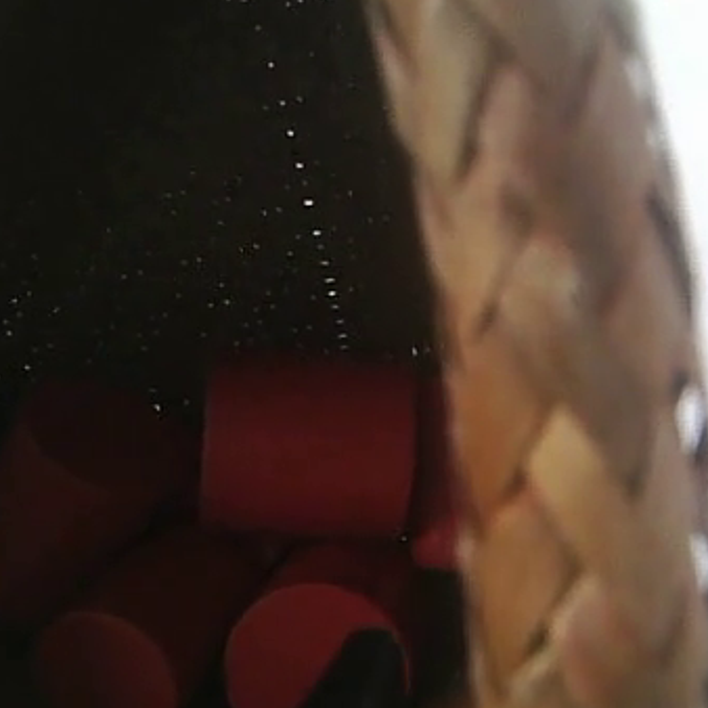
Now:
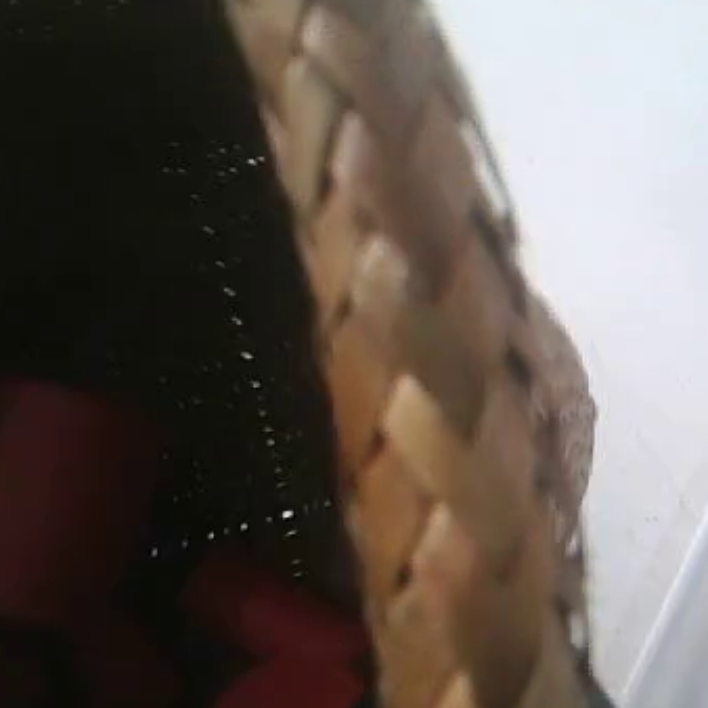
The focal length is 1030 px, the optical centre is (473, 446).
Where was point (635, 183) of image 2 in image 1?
out of view
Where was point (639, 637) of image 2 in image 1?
out of view
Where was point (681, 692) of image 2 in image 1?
out of view
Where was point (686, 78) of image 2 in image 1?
out of view
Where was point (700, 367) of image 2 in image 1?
out of view
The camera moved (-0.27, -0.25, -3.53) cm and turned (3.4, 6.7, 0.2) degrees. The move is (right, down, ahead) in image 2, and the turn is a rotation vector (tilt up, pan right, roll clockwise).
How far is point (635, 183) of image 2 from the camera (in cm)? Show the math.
Match in image 1: out of view, so can't triangulate
Depth by eye ≈ 49.6 cm
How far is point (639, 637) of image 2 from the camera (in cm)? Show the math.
Match in image 1: out of view, so can't triangulate
Depth by eye ≈ 39.6 cm
